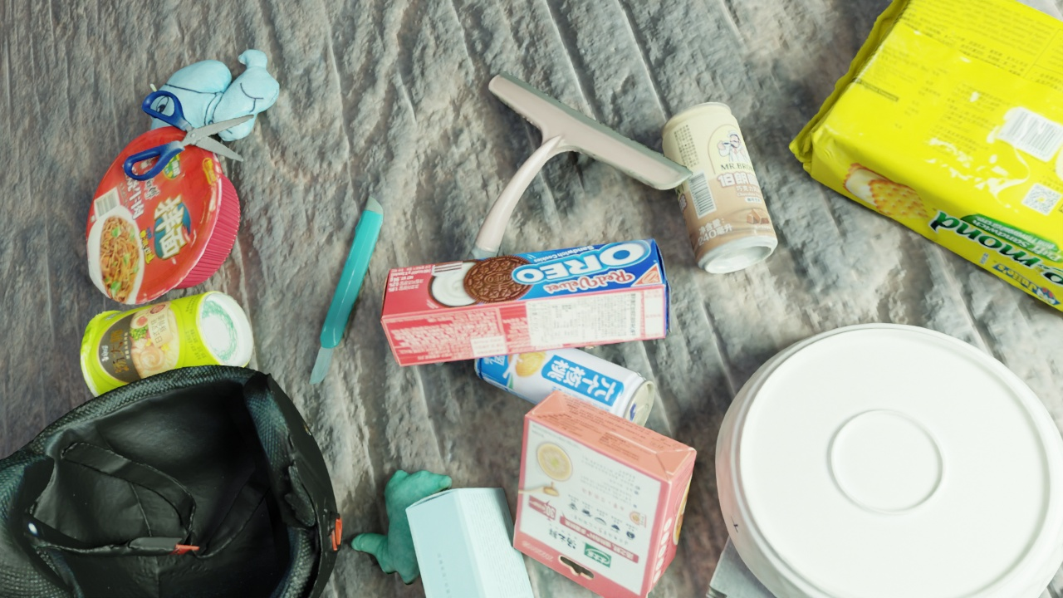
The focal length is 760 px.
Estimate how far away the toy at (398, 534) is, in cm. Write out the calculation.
Edge pixels: (422, 470), (385, 573)
Real size ≈ 9.1 cm
Size in pixels = √((422 − 385)² + (573 − 470)²) = 109 px
Depth = focal length × real size / size in pixels = 760 × 9.1 / 109 = 63.4 cm
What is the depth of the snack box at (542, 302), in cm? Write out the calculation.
Edge pixels: (381, 318), (668, 287)
Real size ≈ 21.6 cm
Size in pixels = √((668 − 381)² + (318 − 287)²) = 289 px
Depth = focal length × real size / size in pixels = 760 × 21.6 / 289 = 56.8 cm
